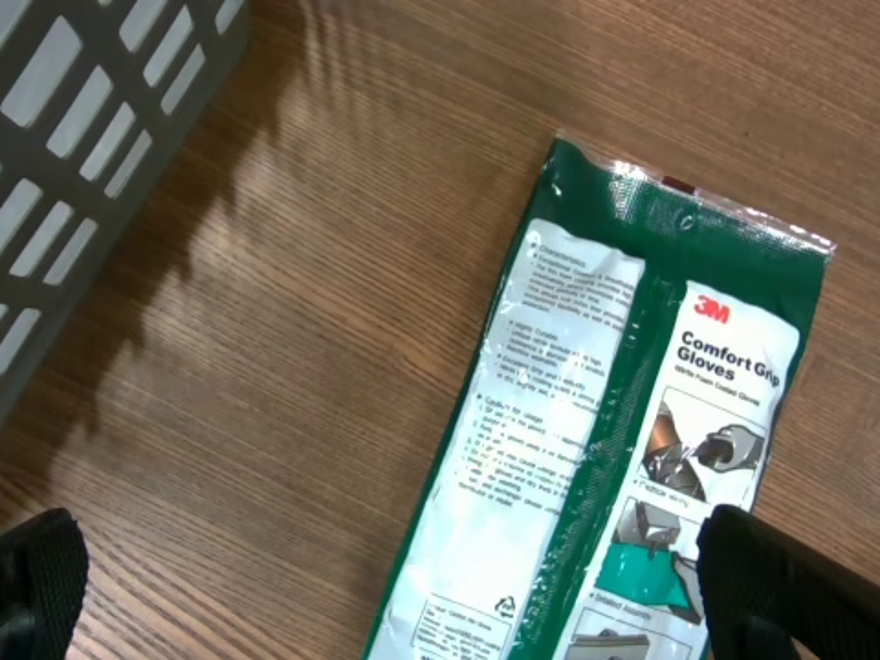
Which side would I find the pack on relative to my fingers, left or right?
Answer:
Right
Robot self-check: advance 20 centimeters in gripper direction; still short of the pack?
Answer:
No
